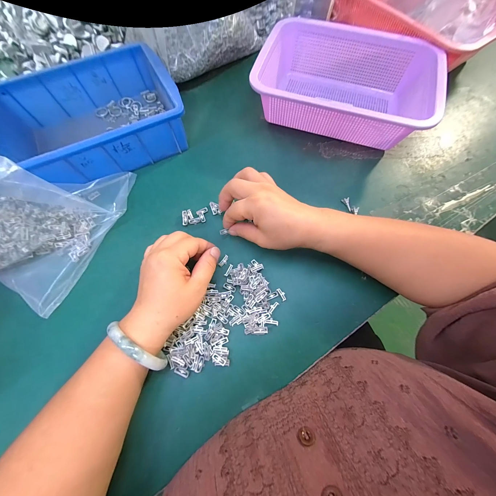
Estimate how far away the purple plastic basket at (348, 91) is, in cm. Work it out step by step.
Endpoints: (253, 64), (445, 106)
Physical span: about 32.2 cm
Span in pixels = sqrt((445 - 253)^2 + (106 - 64)^2) = 197 px
Focal length: about 210 px
Distance = focal length * physical span / span in pixels = 210 * 32.2 / 197 = 34.3 cm
